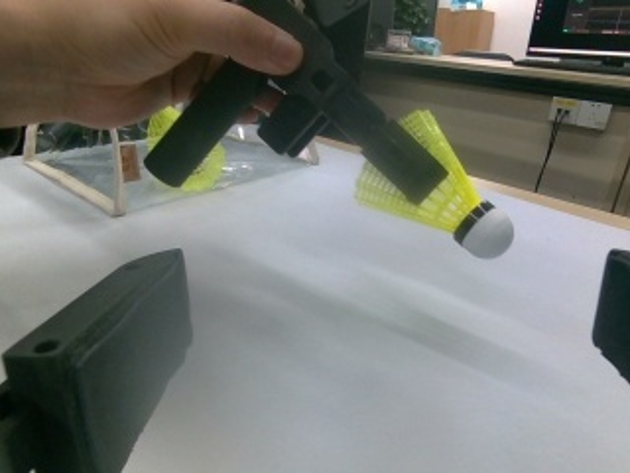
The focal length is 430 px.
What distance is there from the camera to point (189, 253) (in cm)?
32.2

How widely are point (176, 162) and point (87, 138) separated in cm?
23.9

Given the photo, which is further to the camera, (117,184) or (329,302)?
(117,184)

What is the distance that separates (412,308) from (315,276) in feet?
0.229

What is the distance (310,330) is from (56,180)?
32.8 centimetres

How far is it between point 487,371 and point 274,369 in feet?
0.353

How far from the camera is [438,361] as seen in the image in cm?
21.8

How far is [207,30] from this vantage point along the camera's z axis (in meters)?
0.188

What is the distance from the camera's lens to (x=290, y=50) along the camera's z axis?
0.618ft

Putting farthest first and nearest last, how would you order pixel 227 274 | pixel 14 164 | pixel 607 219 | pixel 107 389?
pixel 14 164, pixel 607 219, pixel 227 274, pixel 107 389

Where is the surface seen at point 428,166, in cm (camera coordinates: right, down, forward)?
(5.6, -3.4, 20.6)

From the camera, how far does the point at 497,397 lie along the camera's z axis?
0.195 m

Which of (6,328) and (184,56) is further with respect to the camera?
(6,328)

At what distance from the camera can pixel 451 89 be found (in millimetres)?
1467

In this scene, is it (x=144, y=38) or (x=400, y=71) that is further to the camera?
(x=400, y=71)

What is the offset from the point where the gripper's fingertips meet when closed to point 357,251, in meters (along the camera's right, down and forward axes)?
(0.014, 0.005, 0.217)

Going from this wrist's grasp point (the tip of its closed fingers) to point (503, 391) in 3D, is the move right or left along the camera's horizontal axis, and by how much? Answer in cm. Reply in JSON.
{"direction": "right", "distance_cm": 7.2}

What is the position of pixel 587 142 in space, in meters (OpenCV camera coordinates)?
(0.827, -0.284, 1.222)

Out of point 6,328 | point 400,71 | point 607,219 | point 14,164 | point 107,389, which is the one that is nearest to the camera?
point 107,389

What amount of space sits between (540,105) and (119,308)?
1484 mm

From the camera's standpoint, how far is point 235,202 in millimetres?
416

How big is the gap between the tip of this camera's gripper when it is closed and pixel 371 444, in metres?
0.101

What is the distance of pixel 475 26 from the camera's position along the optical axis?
2383 millimetres

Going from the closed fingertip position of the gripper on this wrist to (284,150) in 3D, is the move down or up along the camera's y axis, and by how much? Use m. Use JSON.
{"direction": "up", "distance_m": 0.050}

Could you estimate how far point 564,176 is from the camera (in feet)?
4.256

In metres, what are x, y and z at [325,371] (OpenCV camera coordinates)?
(0.006, 0.067, 0.212)

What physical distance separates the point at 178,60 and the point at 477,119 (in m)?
1.415
